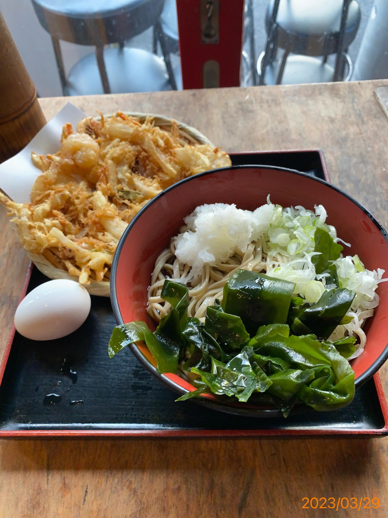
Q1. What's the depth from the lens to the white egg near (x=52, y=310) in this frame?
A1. That's 364 mm.

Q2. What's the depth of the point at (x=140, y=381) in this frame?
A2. That's 355 mm.

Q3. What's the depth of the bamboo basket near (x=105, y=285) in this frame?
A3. That's 394 mm.

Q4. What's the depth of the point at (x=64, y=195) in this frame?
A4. That's 436 mm.

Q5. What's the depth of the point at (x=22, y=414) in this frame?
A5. That's 348 mm.

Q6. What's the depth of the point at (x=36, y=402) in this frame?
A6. That's 352 mm.

